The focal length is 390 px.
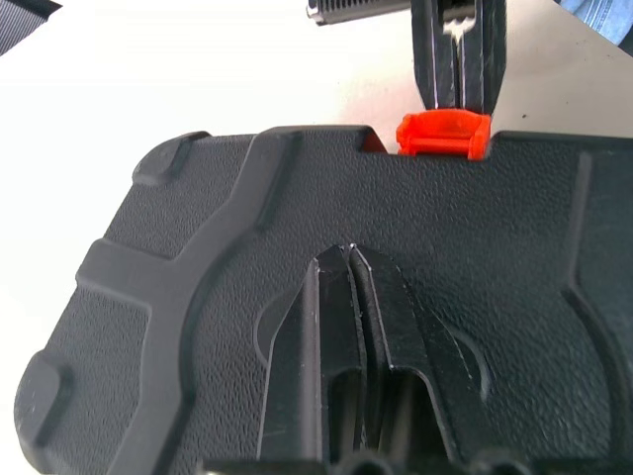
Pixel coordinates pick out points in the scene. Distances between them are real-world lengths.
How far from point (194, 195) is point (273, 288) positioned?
54mm

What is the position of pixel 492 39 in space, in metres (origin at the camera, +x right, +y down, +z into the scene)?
(0.052, -0.060, 0.115)

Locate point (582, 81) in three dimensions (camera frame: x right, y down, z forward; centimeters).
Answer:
(11.2, -6.7, 16.4)

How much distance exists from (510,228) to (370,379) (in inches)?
2.39

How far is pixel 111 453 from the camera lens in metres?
0.107

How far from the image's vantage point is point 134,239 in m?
0.145

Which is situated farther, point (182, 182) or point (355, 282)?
point (182, 182)

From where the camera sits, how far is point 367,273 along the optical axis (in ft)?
0.271

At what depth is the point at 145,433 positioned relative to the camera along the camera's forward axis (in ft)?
0.341

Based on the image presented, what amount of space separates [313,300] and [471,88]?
0.305 feet

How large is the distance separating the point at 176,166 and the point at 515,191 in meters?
0.120

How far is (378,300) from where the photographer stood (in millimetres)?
72

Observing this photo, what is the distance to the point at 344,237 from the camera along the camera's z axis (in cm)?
11.3

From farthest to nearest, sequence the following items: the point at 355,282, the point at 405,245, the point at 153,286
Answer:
the point at 153,286, the point at 405,245, the point at 355,282

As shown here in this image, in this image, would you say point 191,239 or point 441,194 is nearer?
point 441,194

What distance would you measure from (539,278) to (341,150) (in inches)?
2.69

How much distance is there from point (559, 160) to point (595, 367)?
0.054m

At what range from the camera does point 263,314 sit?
0.353 feet

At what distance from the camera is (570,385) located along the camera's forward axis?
80 millimetres

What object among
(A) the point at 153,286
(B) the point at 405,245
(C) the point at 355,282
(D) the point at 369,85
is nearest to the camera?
(C) the point at 355,282

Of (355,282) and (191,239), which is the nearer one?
(355,282)

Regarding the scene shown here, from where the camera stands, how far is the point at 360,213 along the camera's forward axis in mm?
115

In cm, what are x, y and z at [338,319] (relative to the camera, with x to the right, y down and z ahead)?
(0.4, 1.4, 6.7)
